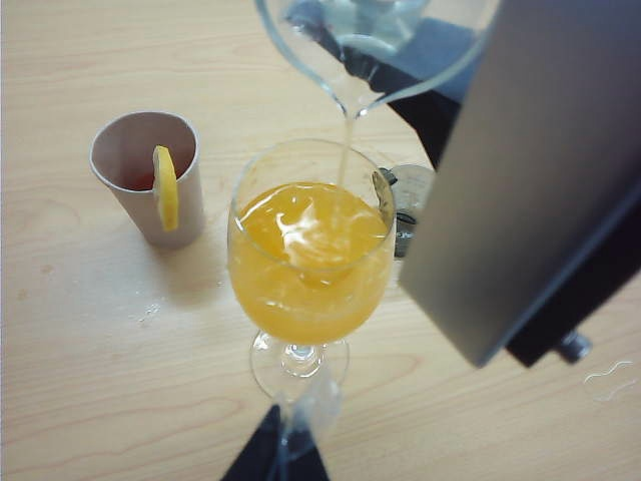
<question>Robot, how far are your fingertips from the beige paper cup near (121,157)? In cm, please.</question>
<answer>30.9 cm</answer>
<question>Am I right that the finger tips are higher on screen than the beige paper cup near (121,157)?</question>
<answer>No</answer>
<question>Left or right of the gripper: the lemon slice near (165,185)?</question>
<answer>Left</answer>
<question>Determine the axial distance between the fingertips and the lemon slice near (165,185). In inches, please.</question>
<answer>7.4 in</answer>
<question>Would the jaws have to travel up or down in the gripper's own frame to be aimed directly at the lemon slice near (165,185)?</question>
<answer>Down</answer>
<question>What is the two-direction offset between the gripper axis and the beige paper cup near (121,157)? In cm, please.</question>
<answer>Left by 15.1 cm, down by 3.3 cm</answer>
